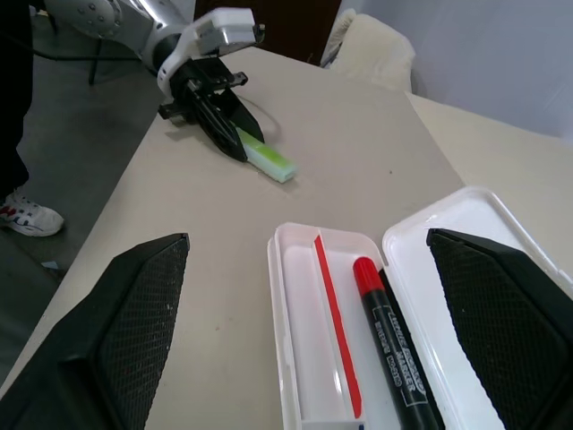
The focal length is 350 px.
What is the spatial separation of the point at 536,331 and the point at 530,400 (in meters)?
0.013

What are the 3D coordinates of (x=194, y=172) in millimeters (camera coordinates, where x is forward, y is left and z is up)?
(310, 76, 37)

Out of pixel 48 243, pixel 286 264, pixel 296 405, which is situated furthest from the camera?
pixel 48 243

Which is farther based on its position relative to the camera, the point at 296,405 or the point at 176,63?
the point at 176,63

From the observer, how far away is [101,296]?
0.065m

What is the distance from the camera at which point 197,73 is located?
334 mm

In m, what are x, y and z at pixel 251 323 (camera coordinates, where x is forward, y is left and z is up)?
(0.222, 0.019, -0.068)

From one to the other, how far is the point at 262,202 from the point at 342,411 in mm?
174

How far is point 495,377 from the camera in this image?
7.1 centimetres

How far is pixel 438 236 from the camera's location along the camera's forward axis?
99 mm

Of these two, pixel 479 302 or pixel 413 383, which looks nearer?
pixel 479 302

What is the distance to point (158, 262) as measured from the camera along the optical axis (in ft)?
0.264

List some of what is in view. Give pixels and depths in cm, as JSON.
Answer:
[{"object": "red marker", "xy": [384, 337], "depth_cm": 21.9}, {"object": "pencil case", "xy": [309, 359], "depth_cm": 21.2}]

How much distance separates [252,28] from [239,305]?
0.236m

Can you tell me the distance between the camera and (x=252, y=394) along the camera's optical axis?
193 millimetres

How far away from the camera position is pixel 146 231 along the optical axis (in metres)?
0.248

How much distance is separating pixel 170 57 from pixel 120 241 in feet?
0.638

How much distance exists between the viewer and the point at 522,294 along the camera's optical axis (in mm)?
65
